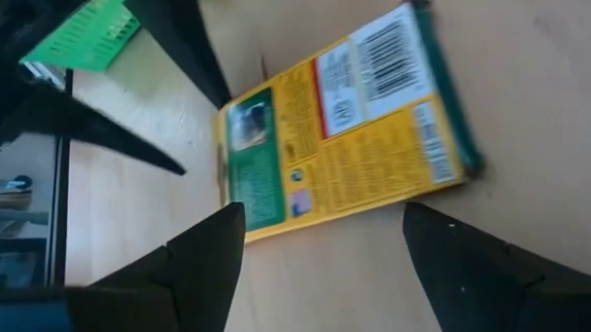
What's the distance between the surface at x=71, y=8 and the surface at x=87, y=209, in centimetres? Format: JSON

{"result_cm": 18.9}

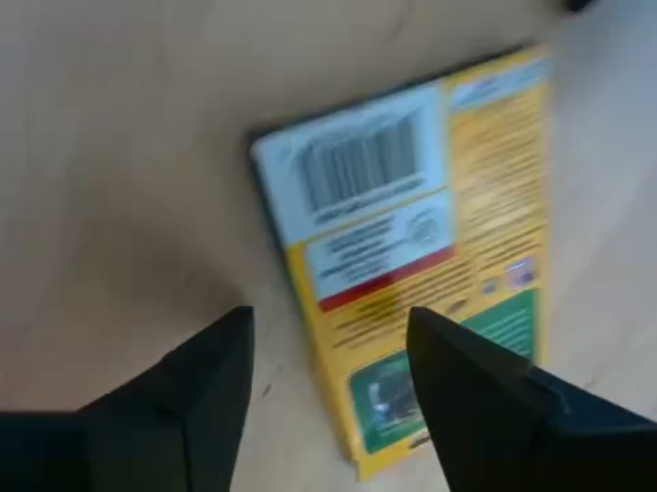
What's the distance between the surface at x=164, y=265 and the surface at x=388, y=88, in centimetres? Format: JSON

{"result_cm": 6.7}

